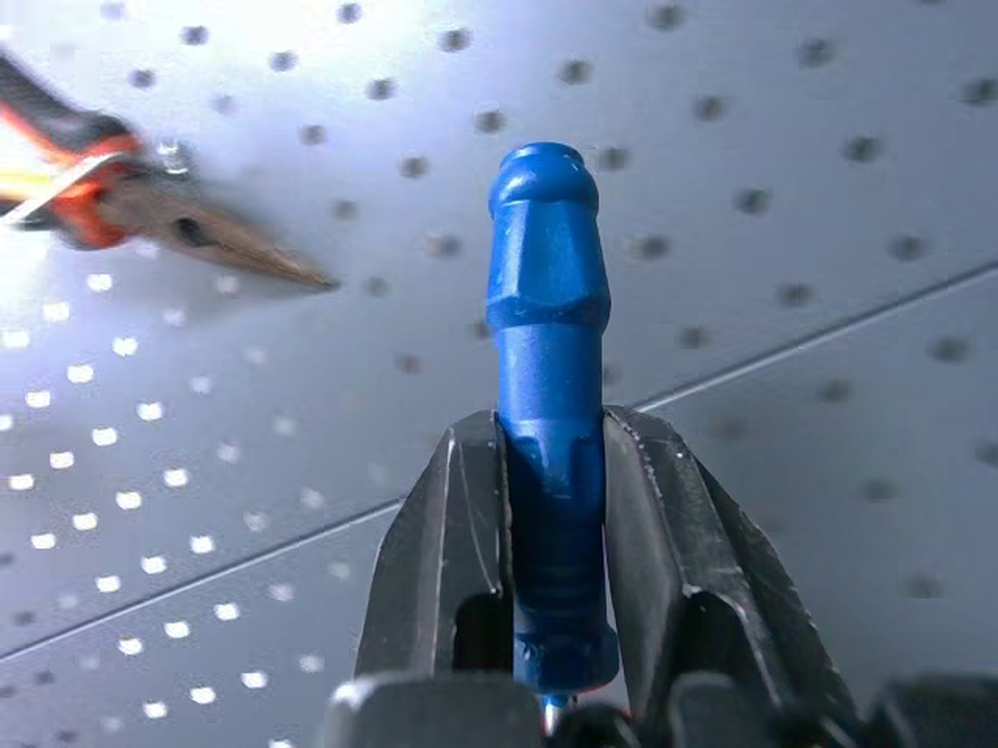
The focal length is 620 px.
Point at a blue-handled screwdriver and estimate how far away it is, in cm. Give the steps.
Position in the image: (546, 391)
Edge pixels: (545, 142), (555, 690)
Size in the image = sqrt((555 - 545)**2 + (690 - 142)**2) = 548 px
Actual size ~ 8.2 cm
Depth = focal length * actual size / size in the image = 620 * 8.2 / 548 = 9.3 cm
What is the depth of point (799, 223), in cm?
14.2
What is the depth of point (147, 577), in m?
0.19
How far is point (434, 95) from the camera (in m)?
0.16
